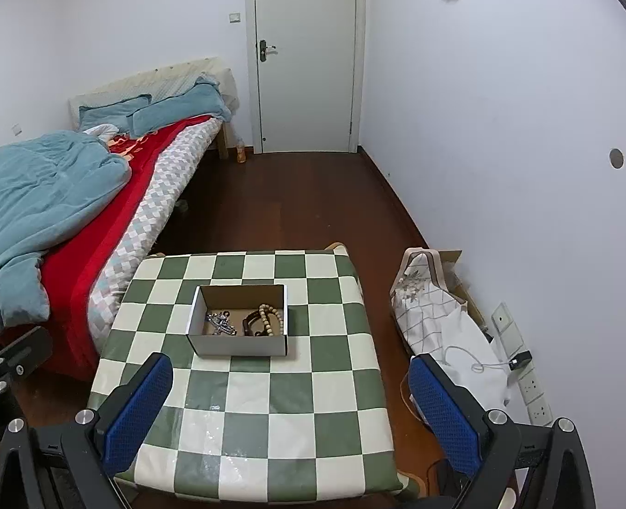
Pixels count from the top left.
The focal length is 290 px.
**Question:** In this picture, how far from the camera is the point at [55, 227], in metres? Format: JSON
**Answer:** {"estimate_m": 0.602}

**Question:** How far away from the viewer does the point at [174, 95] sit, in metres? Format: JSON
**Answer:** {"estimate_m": 1.846}

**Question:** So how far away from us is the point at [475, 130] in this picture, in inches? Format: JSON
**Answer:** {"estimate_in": 35.0}

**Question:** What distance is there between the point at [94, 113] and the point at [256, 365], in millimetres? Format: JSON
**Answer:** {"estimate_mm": 2642}

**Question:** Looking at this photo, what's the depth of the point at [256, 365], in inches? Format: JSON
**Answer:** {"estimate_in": 19.2}

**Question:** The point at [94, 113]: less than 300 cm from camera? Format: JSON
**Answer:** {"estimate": true}

